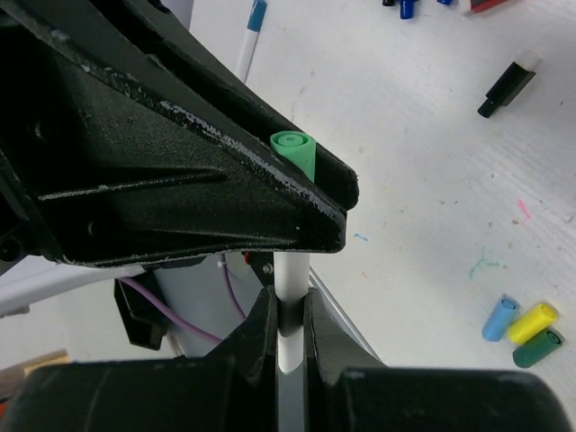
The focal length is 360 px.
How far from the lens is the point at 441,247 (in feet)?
0.89

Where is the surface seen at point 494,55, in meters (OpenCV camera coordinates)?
(0.123, -0.103, 0.216)

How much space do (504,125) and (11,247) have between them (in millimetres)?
252

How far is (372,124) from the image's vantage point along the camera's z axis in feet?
0.97

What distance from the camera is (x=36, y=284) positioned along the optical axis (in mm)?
328

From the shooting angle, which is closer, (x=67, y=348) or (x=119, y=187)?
(x=119, y=187)

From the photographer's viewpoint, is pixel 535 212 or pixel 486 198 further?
pixel 486 198

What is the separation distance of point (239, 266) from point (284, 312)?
39.8 cm

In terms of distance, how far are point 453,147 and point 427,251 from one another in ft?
0.27

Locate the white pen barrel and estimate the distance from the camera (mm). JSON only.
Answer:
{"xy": [290, 274], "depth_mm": 125}

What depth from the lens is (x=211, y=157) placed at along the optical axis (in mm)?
88

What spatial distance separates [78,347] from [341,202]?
2.65 metres

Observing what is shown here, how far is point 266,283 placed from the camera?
0.45 meters

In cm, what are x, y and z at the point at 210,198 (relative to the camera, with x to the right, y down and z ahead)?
(-2.3, -0.6, 9.5)

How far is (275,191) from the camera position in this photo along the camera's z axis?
9.0cm

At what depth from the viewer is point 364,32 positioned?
0.28 meters

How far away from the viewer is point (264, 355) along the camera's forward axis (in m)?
0.09

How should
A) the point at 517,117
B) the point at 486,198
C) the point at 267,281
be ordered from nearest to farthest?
1. the point at 517,117
2. the point at 486,198
3. the point at 267,281
